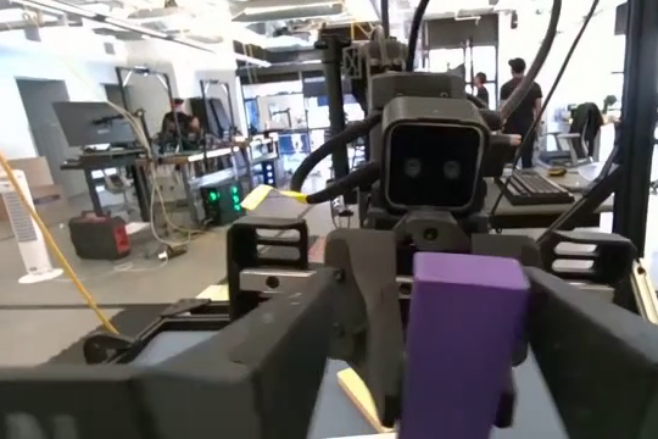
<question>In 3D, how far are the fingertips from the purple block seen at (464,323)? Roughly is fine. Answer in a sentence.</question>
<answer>From the end effector fingertips to the purple block seen at (464,323) it is 1 in.</answer>
